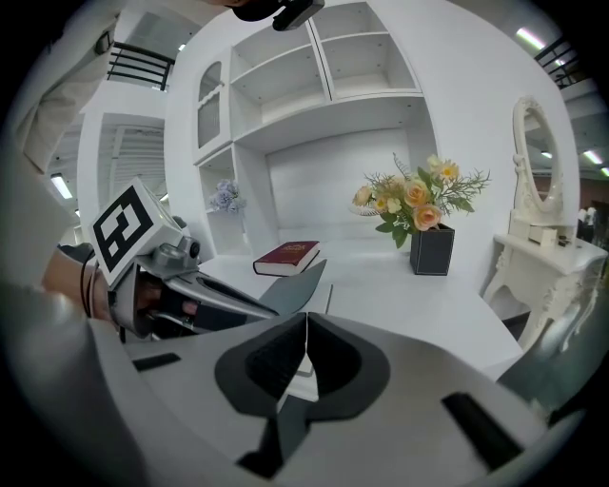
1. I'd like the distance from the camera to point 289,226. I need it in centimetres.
Depth: 78.9 centimetres.
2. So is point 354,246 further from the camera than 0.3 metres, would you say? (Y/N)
Y
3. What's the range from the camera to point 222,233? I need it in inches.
That's 29.5 inches.
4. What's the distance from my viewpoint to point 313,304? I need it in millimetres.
Roughly 276 millimetres from the viewpoint.
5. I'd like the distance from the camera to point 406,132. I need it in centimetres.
It's about 44.9 centimetres away.
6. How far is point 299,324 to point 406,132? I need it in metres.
Around 0.767 metres.
